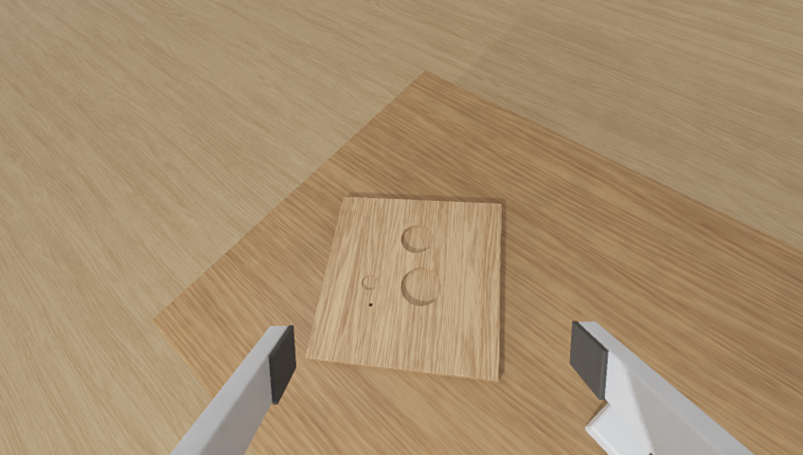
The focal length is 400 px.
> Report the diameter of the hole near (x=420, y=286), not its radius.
44 millimeters
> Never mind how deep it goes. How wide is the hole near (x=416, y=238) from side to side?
37 millimeters
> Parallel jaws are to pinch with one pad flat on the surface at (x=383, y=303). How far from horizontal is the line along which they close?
90°
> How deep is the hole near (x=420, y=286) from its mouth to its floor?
7 millimeters
